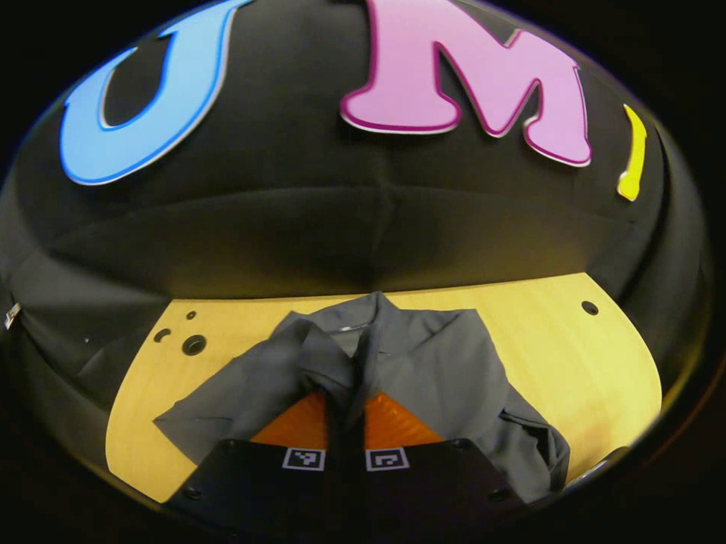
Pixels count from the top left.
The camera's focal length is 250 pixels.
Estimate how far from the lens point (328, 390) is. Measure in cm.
12.6
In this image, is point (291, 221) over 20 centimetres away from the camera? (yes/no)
Yes.
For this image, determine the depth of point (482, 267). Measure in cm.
40.0
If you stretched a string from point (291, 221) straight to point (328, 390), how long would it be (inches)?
8.6
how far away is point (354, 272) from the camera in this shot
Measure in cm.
37.1
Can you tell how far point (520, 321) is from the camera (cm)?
38.3
